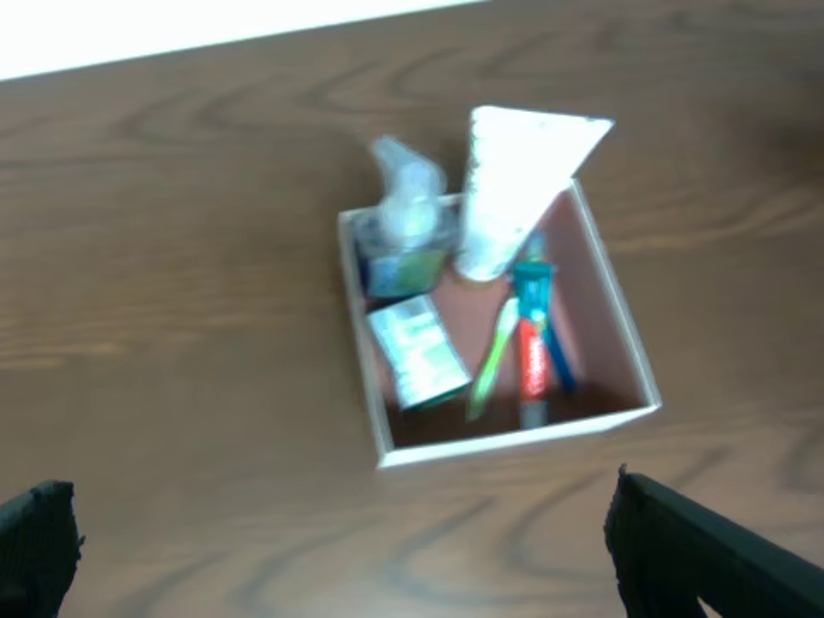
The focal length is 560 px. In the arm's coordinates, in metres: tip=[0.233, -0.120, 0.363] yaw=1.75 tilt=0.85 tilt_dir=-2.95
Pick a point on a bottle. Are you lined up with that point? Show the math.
Bottle: at (405, 230)
Spot straight below the gripper: (334, 536)
Error right in the image ~ 0.050 m
Error up in the image ~ 0.201 m
Image right, in the arm's axes = (cos(yaw), sin(yaw)) = (cos(1.75), sin(1.75)) = (-0.178, 0.984)
Image up, in the arm's axes = (-sin(yaw), cos(yaw)) = (-0.984, -0.178)
Move = error right * image right + error up * image up = 0.050 * (-0.178, 0.984) + 0.201 * (-0.984, -0.178) = (-0.207, 0.013) m
New position = tip + move = (0.233, -0.120) + (-0.207, 0.013) = (0.026, -0.107) m
Length of the move = sqrt((-0.207)**2 + 0.013**2) = 0.207 m
Lined up (within 0.02 m)? 0.207 >= 0.02, so no
